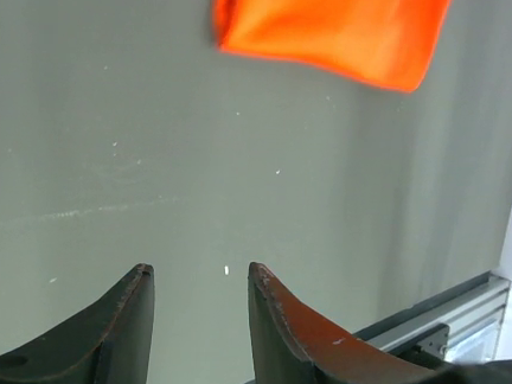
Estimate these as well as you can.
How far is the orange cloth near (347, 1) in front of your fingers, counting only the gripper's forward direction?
Approx. 267 millimeters.
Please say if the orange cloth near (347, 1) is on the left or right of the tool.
Right.
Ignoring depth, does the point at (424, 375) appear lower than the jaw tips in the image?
Yes.
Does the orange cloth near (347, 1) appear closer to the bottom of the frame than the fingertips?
No.
